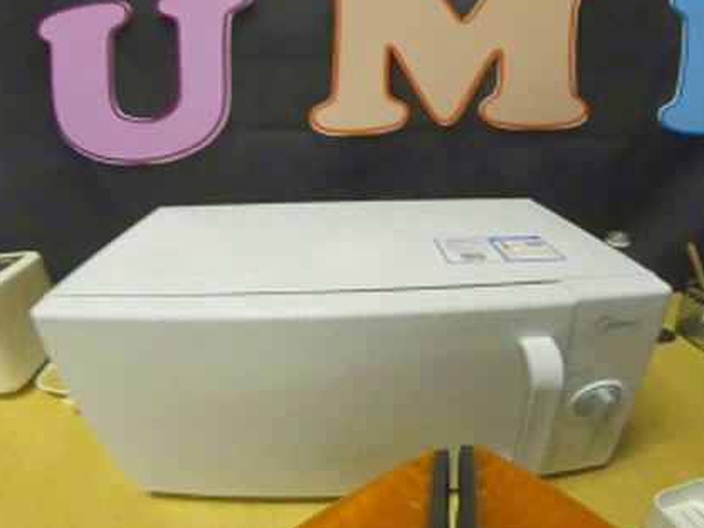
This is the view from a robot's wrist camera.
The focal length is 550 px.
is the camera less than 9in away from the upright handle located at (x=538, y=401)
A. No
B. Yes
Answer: A. No
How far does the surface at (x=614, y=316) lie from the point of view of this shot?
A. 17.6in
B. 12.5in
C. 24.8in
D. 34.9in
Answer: B. 12.5in
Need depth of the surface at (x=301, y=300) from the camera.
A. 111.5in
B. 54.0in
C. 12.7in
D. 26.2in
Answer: C. 12.7in
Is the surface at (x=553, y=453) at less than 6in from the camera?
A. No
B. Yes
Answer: A. No
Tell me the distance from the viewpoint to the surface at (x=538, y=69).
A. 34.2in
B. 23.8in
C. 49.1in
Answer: B. 23.8in
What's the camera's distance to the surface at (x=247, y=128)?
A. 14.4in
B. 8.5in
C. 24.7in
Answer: C. 24.7in
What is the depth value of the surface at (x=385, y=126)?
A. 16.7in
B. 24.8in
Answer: B. 24.8in
